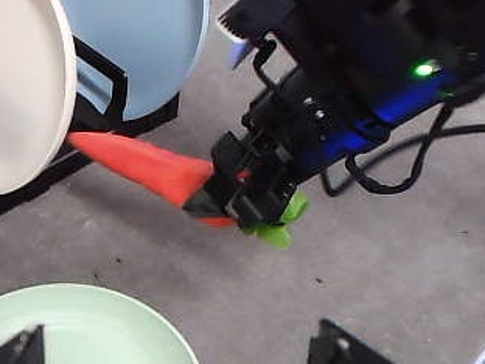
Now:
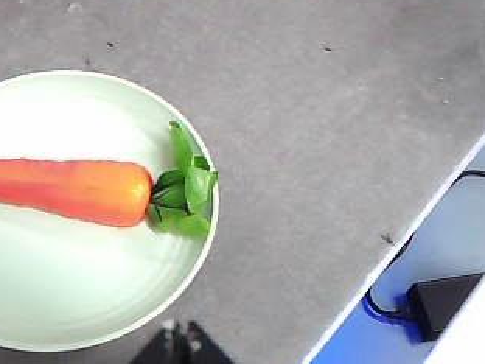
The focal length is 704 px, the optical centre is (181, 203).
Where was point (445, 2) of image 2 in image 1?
[426, 245]
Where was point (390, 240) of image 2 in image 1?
out of view
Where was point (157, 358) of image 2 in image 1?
on the gripper
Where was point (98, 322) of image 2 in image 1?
out of view
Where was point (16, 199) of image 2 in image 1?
out of view
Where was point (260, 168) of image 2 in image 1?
out of view
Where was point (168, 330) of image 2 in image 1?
on the gripper
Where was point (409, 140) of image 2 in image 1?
out of view
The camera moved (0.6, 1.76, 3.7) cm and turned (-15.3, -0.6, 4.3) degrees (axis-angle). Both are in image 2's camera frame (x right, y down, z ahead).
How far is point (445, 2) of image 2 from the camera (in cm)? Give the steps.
In image 1: (426, 245)
Lens distortion: small
Without the rotation = (426, 245) rotated by (15.3, 0.6, -4.3) degrees = (436, 35)
Parallax in y = 35 - 2 = 33 px
Pixels from centre = 35 - 203 = -168 px
Depth = (focal length * move down - pixels from centre * move ahead) / parallax = (704 * 1.76 - (-168) * 3.7) / 33 = (1239.04 - (-621.6)) / 33 = 1860.64 / 33 = 56.4 cm
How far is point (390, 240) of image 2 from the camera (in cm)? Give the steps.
In image 1: out of view, so can't triangulate
Estimated depth ≈ 46.4 cm
